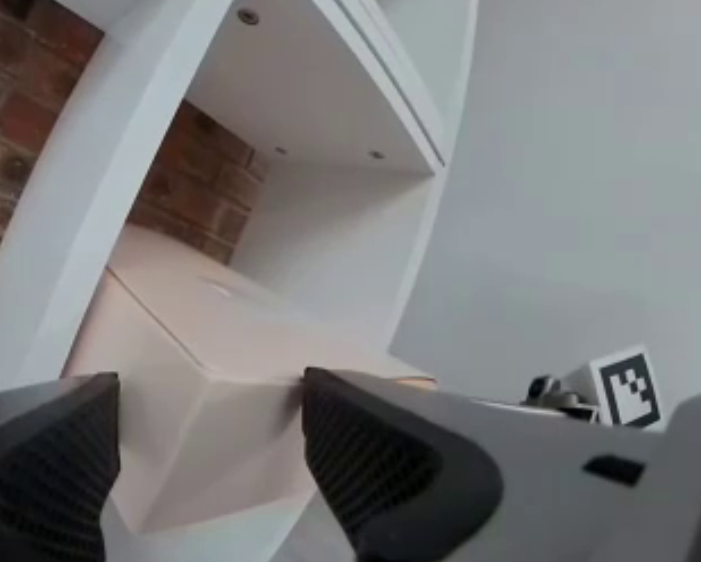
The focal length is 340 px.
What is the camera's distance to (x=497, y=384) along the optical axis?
22.87 inches

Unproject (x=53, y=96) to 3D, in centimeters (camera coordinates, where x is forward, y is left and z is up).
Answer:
(23.8, 31.2, 19.9)

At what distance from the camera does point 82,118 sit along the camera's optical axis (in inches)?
5.51

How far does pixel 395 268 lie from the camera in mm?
329

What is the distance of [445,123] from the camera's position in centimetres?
33.0

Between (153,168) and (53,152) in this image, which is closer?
(53,152)

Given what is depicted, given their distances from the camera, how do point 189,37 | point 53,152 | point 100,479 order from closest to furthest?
point 100,479 → point 189,37 → point 53,152

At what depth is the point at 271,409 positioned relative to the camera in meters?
0.104

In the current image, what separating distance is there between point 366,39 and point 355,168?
179 millimetres

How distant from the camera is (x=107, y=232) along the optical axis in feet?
0.316

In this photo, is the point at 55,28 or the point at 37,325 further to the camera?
the point at 55,28

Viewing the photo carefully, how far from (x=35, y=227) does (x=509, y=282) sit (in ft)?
2.119

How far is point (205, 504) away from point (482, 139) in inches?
29.03

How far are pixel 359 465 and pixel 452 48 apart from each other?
406 mm

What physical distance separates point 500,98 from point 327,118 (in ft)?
1.836

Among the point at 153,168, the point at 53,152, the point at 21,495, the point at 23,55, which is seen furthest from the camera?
the point at 153,168

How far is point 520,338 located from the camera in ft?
1.906

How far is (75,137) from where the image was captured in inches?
5.33

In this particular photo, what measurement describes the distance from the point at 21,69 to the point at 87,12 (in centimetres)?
11.2

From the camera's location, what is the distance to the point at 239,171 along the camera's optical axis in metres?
0.500

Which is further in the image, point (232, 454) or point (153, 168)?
point (153, 168)

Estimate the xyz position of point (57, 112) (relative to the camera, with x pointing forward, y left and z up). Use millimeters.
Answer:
(249, 311, 183)

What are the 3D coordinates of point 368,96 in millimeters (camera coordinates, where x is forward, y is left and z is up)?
(230, -20, 129)
